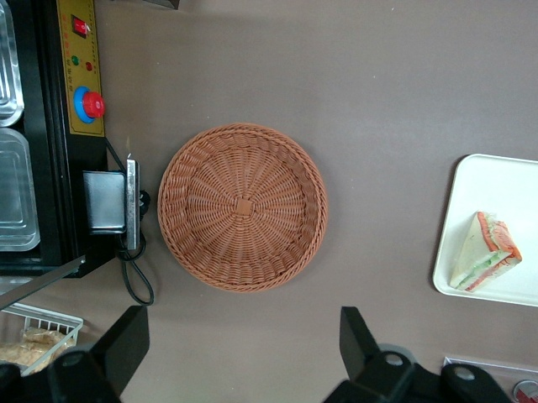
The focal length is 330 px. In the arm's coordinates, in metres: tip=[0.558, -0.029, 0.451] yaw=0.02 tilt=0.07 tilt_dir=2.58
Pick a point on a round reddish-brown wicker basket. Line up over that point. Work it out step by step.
Round reddish-brown wicker basket: pixel (243, 207)
Where the gripper would land: (277, 204)
Offset right in the image ≈ -0.062 m
Offset up in the image ≈ -0.006 m
Image right, in the arm's axes = (cos(yaw), sin(yaw)) = (cos(0.02), sin(0.02)) = (1.000, 0.020)
Image up, in the arm's axes = (-sin(yaw), cos(yaw)) = (-0.020, 1.000)
Move = offset right * image right + offset up * image up = -0.062 * (1.000, 0.020) + (-0.006) * (-0.020, 1.000) = (-0.062, -0.007) m
Target = tip + move = (0.558, -0.029) + (-0.062, -0.007) = (0.496, -0.036) m
Distance to move = sqrt((-0.062)^2 + (-0.007)^2) = 0.062 m
Lined up to begin with (within 0.02 m)? 0.062 >= 0.02, so no
